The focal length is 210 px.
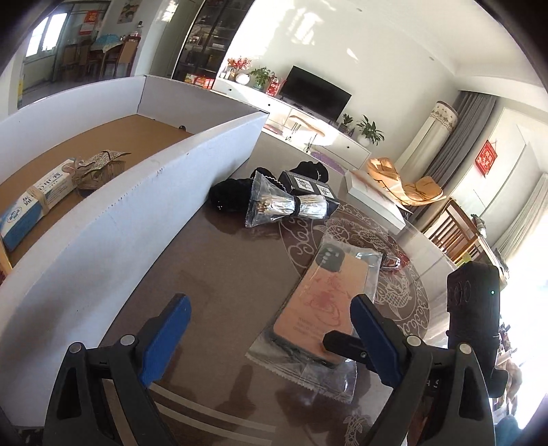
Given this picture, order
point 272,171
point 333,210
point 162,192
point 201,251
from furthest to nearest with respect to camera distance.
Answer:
point 272,171, point 333,210, point 201,251, point 162,192

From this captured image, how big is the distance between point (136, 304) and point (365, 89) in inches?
128.24

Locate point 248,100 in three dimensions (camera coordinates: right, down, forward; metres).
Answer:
(-0.279, -1.924, 2.489)

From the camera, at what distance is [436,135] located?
183.9cm

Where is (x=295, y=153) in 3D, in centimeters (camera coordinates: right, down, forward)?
(7.7, -23.8, 55.5)

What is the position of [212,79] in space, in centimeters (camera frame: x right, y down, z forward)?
(-79.2, -228.0, 232.0)

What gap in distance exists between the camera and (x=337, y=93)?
7.450ft

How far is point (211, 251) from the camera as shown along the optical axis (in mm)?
215

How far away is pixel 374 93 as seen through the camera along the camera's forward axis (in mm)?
2145

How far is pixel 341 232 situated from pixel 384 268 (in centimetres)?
10.8

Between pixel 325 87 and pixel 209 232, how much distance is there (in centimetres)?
299.9

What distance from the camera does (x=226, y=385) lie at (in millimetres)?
131

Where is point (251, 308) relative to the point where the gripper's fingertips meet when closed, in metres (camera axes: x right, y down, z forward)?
(-0.016, 0.031, 0.059)

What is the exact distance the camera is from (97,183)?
5.98 inches

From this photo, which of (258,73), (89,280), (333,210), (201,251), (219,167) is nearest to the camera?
(89,280)

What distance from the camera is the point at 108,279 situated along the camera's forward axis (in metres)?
0.10

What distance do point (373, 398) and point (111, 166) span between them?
1.244 feet

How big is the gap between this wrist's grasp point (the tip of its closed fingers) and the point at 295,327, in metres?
0.07

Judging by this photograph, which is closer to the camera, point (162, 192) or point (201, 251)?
point (162, 192)

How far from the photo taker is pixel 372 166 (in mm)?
1939

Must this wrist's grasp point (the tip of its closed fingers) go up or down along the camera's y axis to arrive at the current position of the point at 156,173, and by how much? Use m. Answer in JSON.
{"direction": "up", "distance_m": 0.073}

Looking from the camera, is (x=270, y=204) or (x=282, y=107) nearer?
(x=270, y=204)

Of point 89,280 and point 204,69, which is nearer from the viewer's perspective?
point 89,280

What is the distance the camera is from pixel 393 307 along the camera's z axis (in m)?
0.28

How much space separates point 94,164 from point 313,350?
0.27m

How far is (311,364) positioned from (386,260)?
28.0 centimetres

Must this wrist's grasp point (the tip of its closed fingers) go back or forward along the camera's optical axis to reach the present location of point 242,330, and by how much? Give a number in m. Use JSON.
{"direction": "forward", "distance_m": 0.040}
